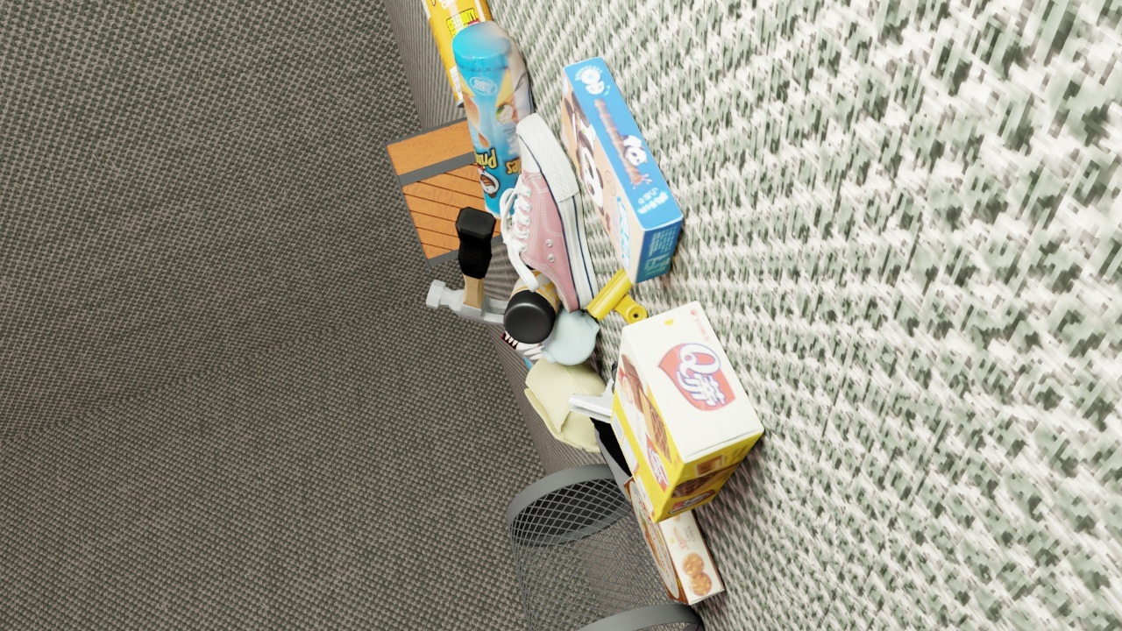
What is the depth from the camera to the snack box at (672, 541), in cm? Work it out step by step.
Edges: (632, 480), (685, 602)
True span across the line of sight ≈ 14.8 cm
Span in the image = √((685 − 632)² + (602 − 480)²) = 133 px
Focal length ≈ 800 px
Distance from the camera = focal length × true span / span in the image = 800 × 14.8 / 133 = 89.0 cm
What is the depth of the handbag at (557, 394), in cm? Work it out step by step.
Edges: (585, 364), (585, 451)
True span across the line of sight ≈ 11.4 cm
Span in the image = 451 − 364 = 87 px
Distance from the camera = focal length × true span / span in the image = 800 × 11.4 / 87 = 104.8 cm
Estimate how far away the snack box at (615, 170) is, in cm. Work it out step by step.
Edges: (565, 67), (668, 270)
True span across the line of sight ≈ 17.3 cm
Span in the image = √((668 − 565)² + (270 − 67)²) = 228 px
Distance from the camera = focal length × true span / span in the image = 800 × 17.3 / 228 = 60.7 cm
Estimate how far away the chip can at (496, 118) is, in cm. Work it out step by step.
Edges: (461, 29), (499, 213)
True span across the line of sight ≈ 21.4 cm
Span in the image = √((499 − 461)² + (213 − 29)²) = 188 px
Distance from the camera = focal length × true span / span in the image = 800 × 21.4 / 188 = 91.1 cm
